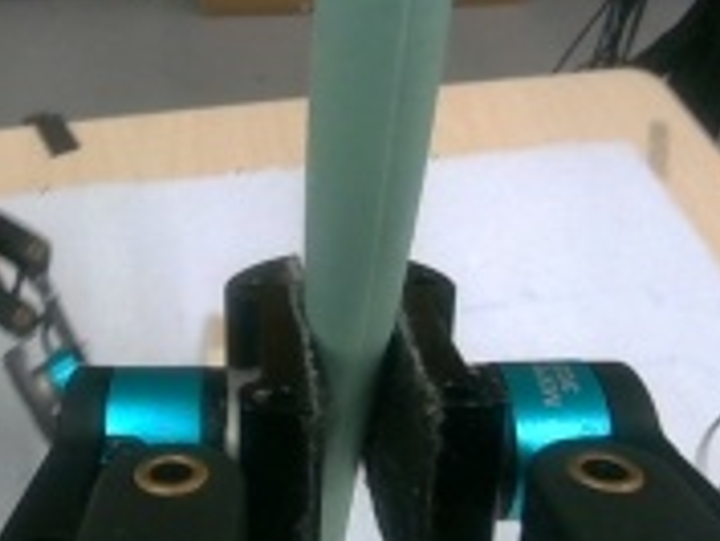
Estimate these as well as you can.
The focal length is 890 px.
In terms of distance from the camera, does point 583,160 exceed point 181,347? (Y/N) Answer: Y.
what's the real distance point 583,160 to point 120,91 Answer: Roughly 128.6 centimetres.
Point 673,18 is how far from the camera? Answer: Roughly 206.8 centimetres.
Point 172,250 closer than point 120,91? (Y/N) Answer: Y.
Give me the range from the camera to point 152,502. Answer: Roughly 6.5 centimetres.
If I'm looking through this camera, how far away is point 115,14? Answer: Roughly 188.9 centimetres.
